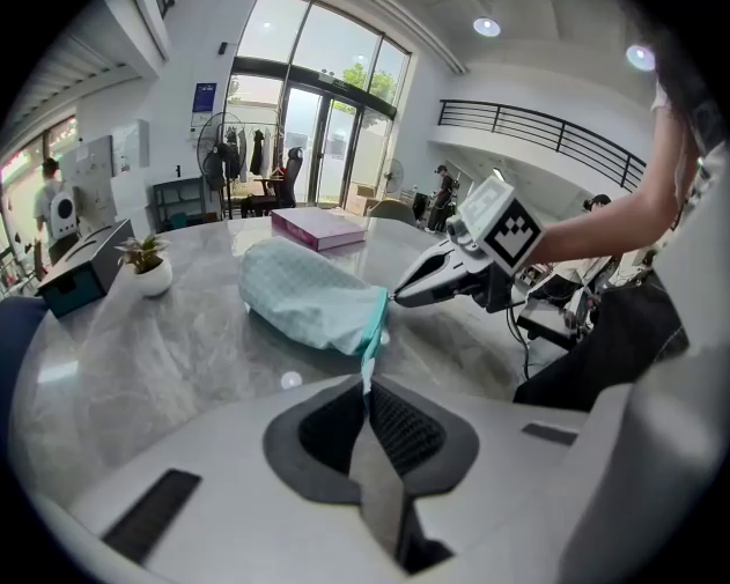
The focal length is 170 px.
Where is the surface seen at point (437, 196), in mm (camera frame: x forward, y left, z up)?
(3613, -1722, 2266)

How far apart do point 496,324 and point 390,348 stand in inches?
9.57

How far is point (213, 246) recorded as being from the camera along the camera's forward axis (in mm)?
284

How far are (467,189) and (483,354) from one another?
6.042m

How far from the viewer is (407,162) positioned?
353.3cm

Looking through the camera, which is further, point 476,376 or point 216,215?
point 216,215

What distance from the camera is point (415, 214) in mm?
4001

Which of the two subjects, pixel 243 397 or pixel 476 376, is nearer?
pixel 243 397

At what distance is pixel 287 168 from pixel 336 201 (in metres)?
1.808

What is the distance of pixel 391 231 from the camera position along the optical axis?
596mm

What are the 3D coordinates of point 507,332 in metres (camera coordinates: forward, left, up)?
(0.276, -0.273, -0.079)

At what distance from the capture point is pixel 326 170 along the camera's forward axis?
10.050 feet

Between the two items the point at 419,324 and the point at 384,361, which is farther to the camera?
the point at 419,324

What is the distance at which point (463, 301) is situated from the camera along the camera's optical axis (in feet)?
1.065

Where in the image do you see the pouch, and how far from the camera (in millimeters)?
[305, 300], 179 millimeters

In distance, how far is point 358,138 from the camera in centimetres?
290.7

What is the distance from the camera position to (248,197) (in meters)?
2.003

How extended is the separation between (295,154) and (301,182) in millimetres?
1309
